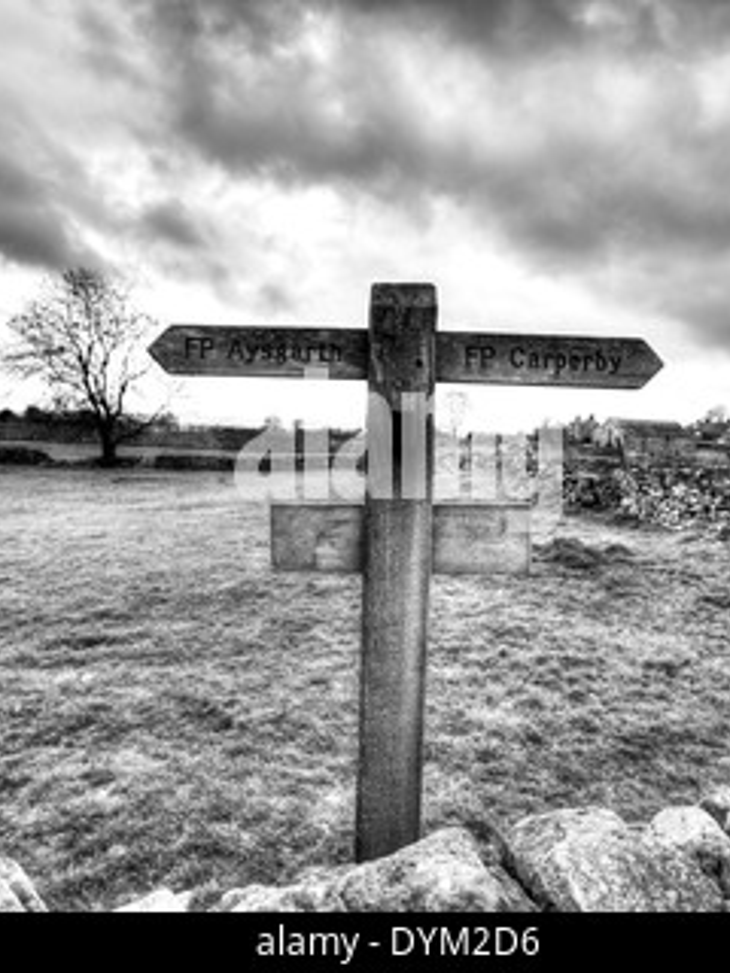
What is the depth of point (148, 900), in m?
1.817
